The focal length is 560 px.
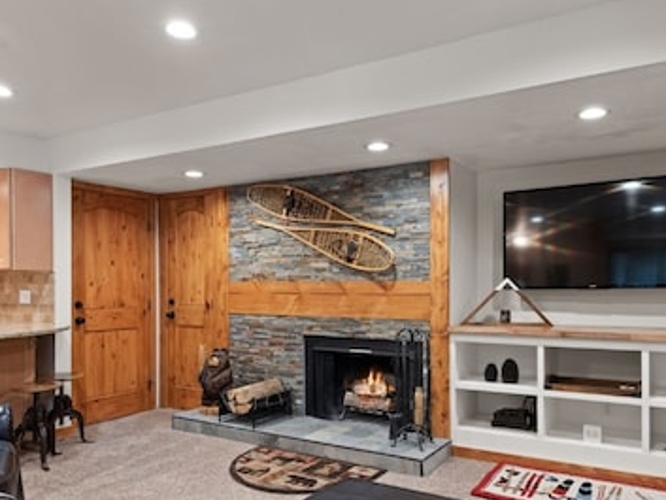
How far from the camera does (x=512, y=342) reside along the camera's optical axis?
3796 mm

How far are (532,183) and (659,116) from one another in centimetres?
135

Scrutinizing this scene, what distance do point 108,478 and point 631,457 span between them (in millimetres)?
3377

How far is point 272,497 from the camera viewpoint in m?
3.19

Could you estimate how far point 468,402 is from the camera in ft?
13.8

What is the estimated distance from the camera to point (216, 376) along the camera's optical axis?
4925mm

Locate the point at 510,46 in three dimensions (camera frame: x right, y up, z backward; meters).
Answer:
(0.87, 0.98, -2.75)

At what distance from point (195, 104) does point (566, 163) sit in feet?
9.05

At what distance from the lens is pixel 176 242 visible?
5743 millimetres

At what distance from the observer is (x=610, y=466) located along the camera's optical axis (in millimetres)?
3360

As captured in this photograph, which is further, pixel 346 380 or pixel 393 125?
pixel 346 380

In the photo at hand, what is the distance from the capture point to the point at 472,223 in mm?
4512

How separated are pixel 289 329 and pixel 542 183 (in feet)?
7.91

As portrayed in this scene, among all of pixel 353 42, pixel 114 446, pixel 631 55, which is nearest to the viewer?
pixel 631 55

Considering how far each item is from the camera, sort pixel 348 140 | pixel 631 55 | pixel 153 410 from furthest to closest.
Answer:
pixel 153 410, pixel 348 140, pixel 631 55

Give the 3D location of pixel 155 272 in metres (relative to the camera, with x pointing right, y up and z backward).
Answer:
(-1.81, -0.25, -5.86)

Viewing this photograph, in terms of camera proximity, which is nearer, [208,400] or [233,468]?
[233,468]

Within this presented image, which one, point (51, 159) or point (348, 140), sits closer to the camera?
point (348, 140)

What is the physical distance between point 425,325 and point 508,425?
3.09ft

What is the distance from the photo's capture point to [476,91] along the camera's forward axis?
9.31ft

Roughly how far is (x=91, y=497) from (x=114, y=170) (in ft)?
8.39

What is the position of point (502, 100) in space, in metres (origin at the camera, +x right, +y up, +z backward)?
(0.88, 0.75, -2.87)

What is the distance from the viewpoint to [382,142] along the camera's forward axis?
3709 millimetres
